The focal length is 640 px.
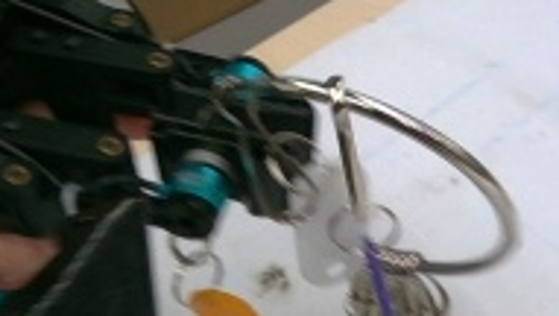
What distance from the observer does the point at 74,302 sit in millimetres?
74

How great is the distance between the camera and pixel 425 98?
1.490 ft

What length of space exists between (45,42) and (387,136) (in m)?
0.28

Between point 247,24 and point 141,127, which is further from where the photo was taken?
point 247,24

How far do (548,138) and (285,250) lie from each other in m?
0.18

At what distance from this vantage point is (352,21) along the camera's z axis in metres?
0.59

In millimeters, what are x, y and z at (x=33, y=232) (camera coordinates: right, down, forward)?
(-60, 19, 161)

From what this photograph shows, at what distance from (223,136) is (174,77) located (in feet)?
0.09

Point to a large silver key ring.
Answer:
(443, 165)

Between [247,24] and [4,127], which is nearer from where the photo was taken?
[4,127]

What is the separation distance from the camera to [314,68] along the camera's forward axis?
0.52 meters

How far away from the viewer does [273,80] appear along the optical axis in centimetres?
17.6

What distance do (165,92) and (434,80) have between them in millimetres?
317

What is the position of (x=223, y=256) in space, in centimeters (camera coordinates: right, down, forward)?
(-3.4, 6.2, 40.2)

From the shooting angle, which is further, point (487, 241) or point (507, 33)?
point (507, 33)

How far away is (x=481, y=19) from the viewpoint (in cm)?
50.4

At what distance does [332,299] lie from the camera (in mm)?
354

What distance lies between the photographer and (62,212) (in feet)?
0.53
